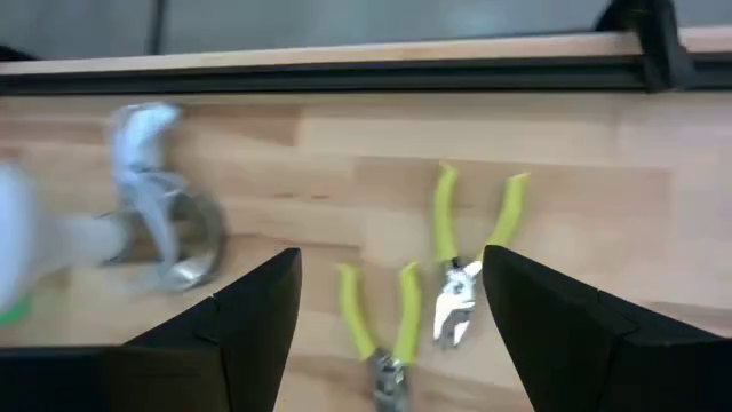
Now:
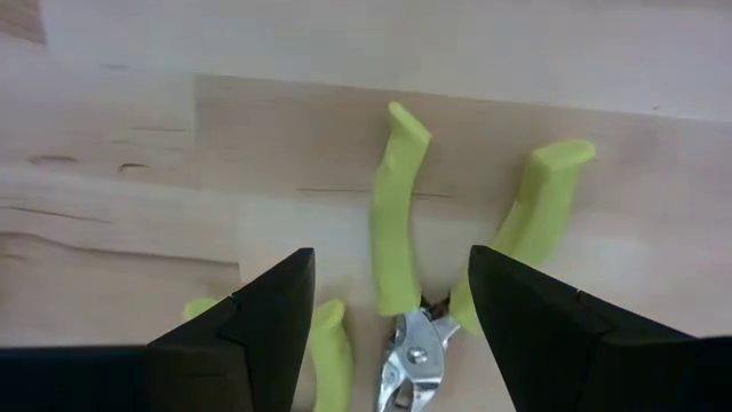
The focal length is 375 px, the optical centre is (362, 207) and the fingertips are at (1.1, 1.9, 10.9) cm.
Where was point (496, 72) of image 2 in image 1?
[486, 147]
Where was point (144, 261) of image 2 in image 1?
[313, 247]
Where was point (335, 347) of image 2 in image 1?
[413, 282]
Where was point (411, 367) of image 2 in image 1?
[455, 298]
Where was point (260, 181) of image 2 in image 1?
[377, 202]
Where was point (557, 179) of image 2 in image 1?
[515, 186]
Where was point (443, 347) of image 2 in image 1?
[473, 284]
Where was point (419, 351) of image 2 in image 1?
[458, 283]
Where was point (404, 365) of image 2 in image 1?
[450, 296]
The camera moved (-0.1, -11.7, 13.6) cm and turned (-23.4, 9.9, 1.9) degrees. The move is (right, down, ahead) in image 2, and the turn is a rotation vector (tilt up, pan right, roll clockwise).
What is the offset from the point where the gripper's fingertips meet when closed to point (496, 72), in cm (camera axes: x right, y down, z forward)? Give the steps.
In image 1: (486, 147)
Lens distortion: small
Corrected for the turn = (486, 147) rotated by (23.4, -9.9, -1.9) degrees = (426, -29)
Disparity in y = -29 − 72 = -101 px
Pixels from centre = -29 − 207 = -236 px
Depth = (focal length × move down − pixels from centre × move ahead) / disparity = (375 × (-11.7) − (-236) × 13.6) / (-101) = (-4387.5 − (-3209.6)) / (-101) = -1177.9 / (-101) = 11.7 cm
Right of the camera = (x − centre x) × depth / focal length = (496 − 362) × 11.7 / 375 = 4.2 cm
Down from the camera = (y − centre y) × depth / focal length = (72 − 207) × 11.7 / 375 = -4.2 cm
Offset = (right, down, depth) − fingertips = (4.2, -4.2, 11.7) − (1.1, 1.9, 10.9) = (3.1, -6.1, 0.8) cm
Between the fingers? no
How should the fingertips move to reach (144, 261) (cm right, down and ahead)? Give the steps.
In image 1: (313, 247)
Lens distortion: small
Corrected for the turn = (313, 247) rotated by (23.4, -9.9, -1.9) degrees = (239, 91)
Disparity in y = 91 − 261 = -170 px
Pixels from centre = 91 − 207 = -116 px
Depth = (focal length × move down − pixels from centre × move ahead) / disparity = (375 × (-11.7) − (-116) × 13.6) / (-170) = (-4387.5 − (-1577.6)) / (-170) = -2809.9 / (-170) = 16.5 cm
Right of the camera = (x − centre x) × depth / focal length = (144 − 362) × 16.5 / 375 = -9.6 cm
Down from the camera = (y − centre y) × depth / focal length = (261 − 207) × 16.5 / 375 = 2.4 cm
Offset = (right, down, depth) − fingertips = (-9.6, 2.4, 16.5) − (1.1, 1.9, 10.9) = (-10.7, 0.5, 5.6) cm
Between the fingers? no
